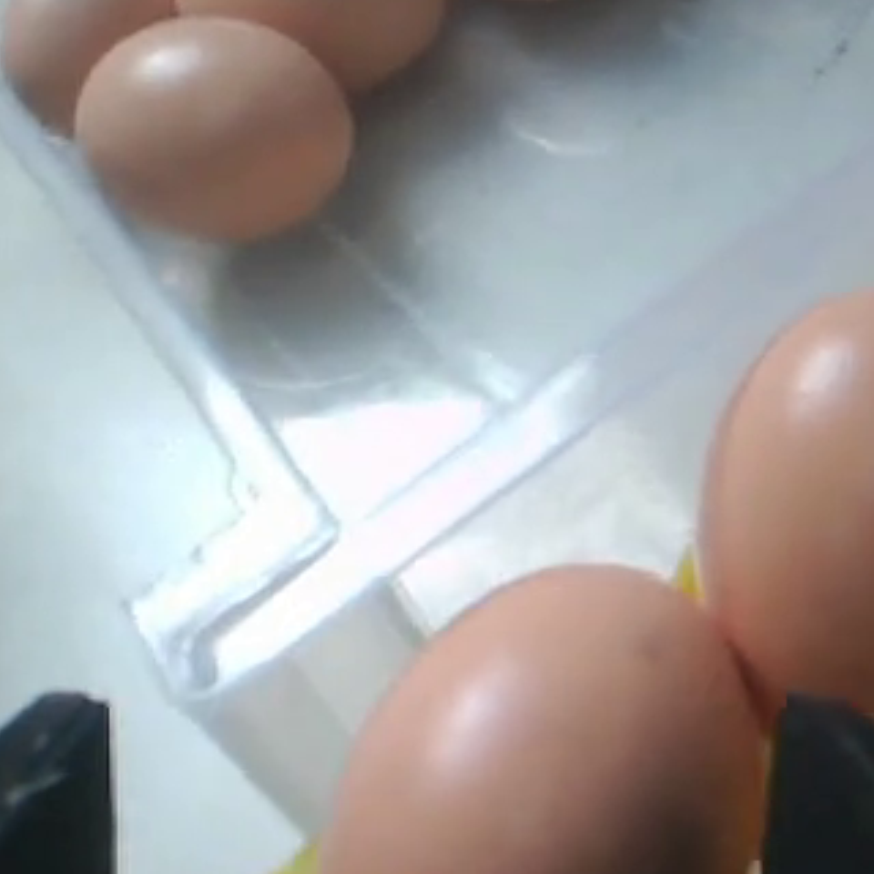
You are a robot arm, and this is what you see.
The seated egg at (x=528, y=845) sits 0.009 m from the gripper's fingertips.
